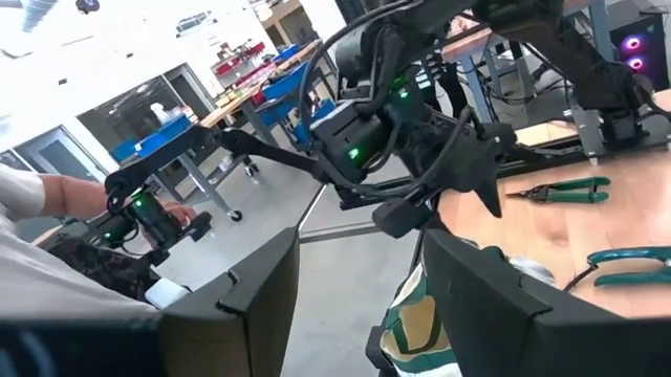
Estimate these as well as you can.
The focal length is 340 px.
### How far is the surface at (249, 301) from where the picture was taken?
6.2cm

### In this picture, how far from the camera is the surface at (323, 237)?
261.7cm

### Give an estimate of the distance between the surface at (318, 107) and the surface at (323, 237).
180.2cm

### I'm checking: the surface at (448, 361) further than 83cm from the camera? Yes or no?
No

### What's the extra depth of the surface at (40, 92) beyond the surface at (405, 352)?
377.5cm

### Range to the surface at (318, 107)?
387.2cm

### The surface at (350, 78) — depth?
37.3cm

